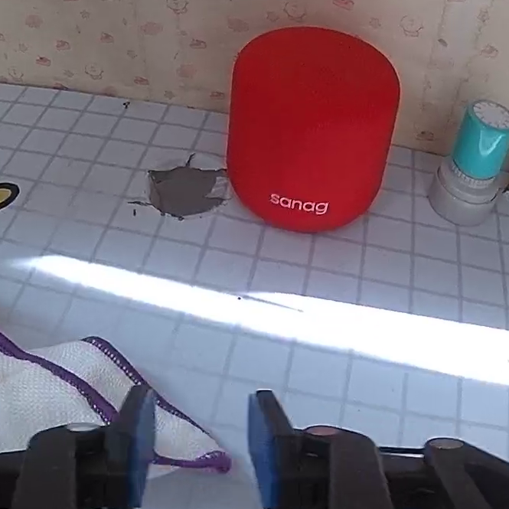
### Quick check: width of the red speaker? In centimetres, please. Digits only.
7.3

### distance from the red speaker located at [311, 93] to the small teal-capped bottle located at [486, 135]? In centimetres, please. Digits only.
8.9

